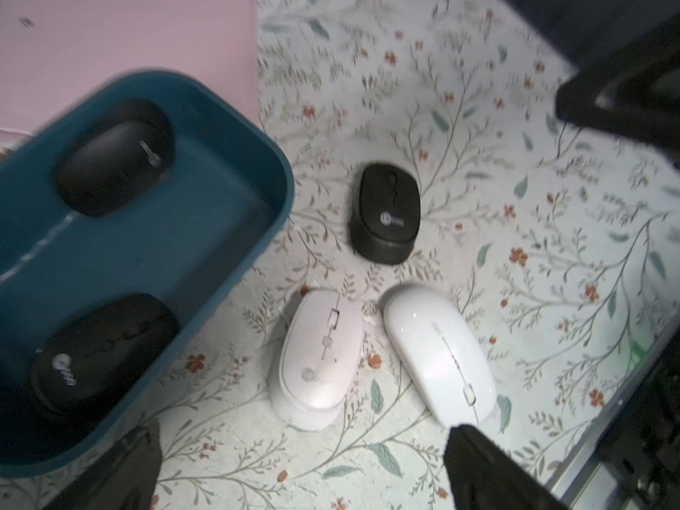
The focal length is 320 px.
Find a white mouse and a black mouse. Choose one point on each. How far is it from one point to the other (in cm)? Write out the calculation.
White mouse: pixel (431, 336), depth: about 24.1 cm
Black mouse: pixel (118, 160), depth: about 23.8 cm
Difference across the image: about 26.8 cm
Depth difference = 24.1 - 23.8 = 0.3 cm
Distance = sqrt(difference across the image^2 + depth difference^2) = sqrt(26.8^2 + 0.3^2) = 26.8 cm
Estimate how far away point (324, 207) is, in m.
0.30
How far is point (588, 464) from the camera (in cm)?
25.7
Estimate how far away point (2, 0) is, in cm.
29.5
